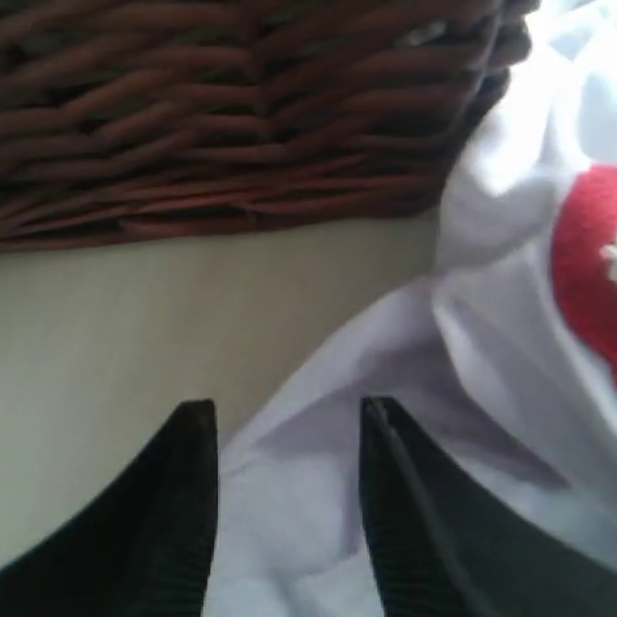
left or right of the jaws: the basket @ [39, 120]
left
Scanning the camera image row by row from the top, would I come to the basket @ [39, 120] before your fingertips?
yes
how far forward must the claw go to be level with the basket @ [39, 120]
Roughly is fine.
5 cm
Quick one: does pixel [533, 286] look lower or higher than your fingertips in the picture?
higher
